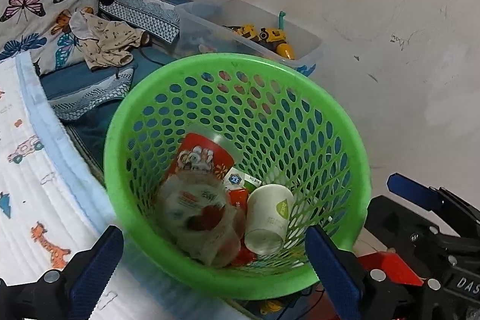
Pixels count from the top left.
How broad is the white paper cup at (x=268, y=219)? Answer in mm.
Edge to edge, the white paper cup at (x=268, y=219) spans 57 mm.
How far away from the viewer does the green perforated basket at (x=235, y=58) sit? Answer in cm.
The green perforated basket at (x=235, y=58) appears at a camera distance of 27.2 cm.
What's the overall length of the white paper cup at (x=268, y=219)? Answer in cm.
The actual length of the white paper cup at (x=268, y=219) is close to 10.3 cm.
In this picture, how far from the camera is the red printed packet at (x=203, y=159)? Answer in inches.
Looking through the camera, the red printed packet at (x=203, y=159) is about 11.2 in away.
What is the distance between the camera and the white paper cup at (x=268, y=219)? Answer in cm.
The depth of the white paper cup at (x=268, y=219) is 28.1 cm.
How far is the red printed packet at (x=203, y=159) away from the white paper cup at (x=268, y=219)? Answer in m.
Straight-line distance, the red printed packet at (x=203, y=159) to the white paper cup at (x=268, y=219): 0.111 m.
